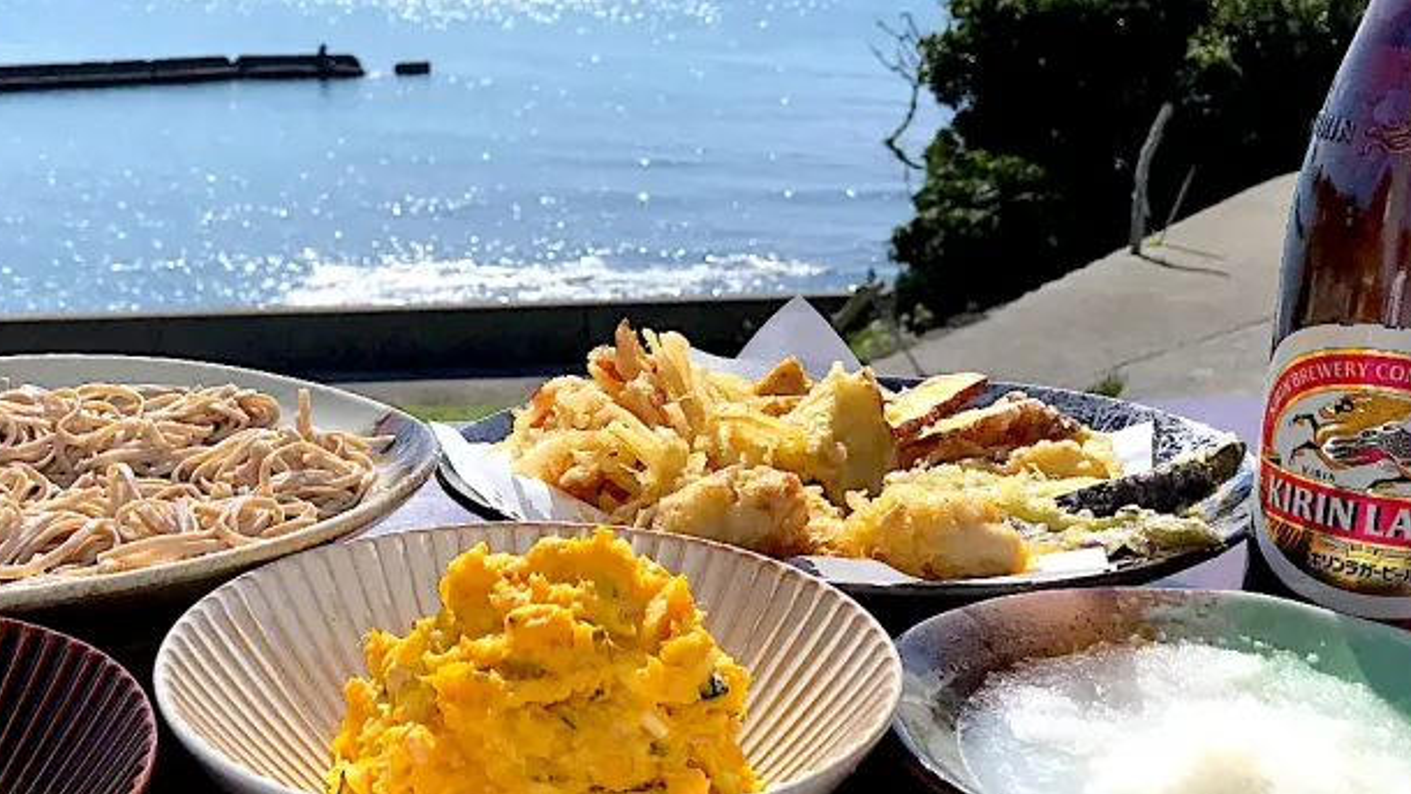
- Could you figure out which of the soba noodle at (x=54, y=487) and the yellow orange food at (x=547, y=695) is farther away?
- The soba noodle.
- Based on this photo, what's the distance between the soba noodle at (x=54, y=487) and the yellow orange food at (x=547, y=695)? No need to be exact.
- 26 centimetres.
